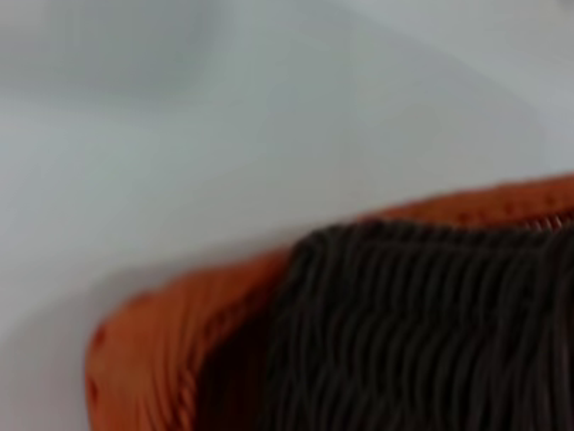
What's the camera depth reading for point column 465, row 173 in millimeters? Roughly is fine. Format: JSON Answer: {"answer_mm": 441}
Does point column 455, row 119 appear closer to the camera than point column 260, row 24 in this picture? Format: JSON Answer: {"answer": false}
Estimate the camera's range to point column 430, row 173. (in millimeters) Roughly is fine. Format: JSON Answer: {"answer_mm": 423}
